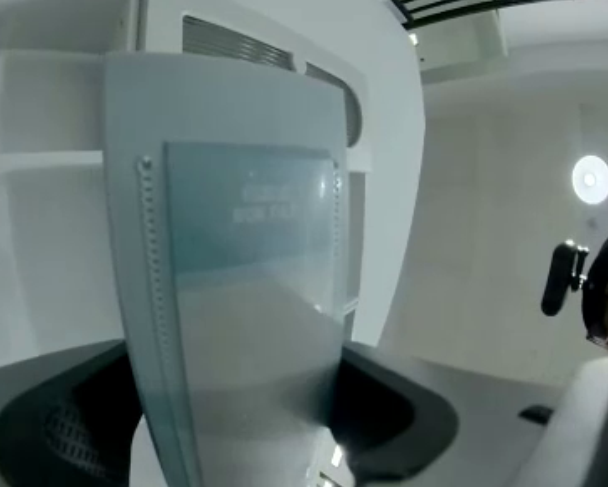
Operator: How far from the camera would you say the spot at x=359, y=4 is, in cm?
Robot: 115.4 centimetres.
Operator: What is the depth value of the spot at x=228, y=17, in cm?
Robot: 31.2 centimetres.
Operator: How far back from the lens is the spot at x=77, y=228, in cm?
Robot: 38.5 centimetres.
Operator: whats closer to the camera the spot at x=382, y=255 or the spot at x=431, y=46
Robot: The spot at x=382, y=255.
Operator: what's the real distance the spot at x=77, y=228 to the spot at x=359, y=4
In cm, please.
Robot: 177.7 centimetres.
